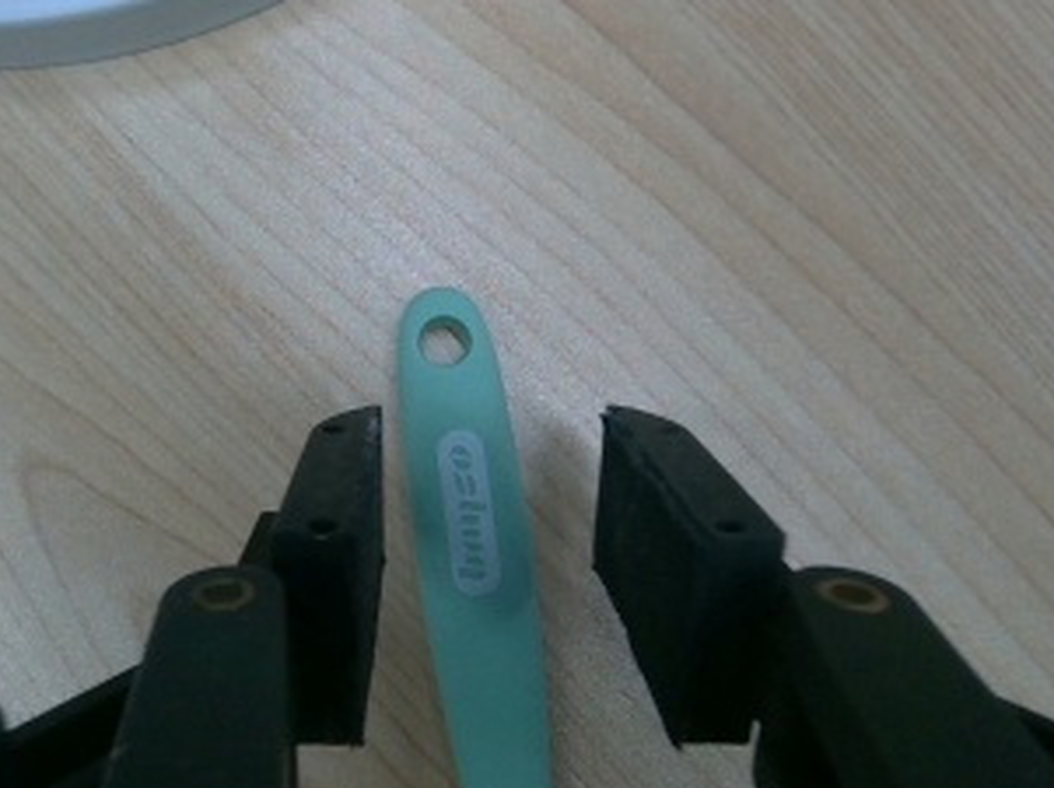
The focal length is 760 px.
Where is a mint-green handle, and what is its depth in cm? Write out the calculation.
Location: (474, 548)
Opposite edges: (422, 571), (530, 559)
Span in the image = √((530 - 422)² + (571 - 559)²) = 109 px
Physical span ≈ 1.7 cm
Distance = focal length · physical span / span in the image = 760 · 1.7 / 109 = 11.9 cm
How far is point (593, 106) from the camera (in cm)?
12.5
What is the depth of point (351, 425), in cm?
9.1
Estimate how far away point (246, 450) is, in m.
0.12
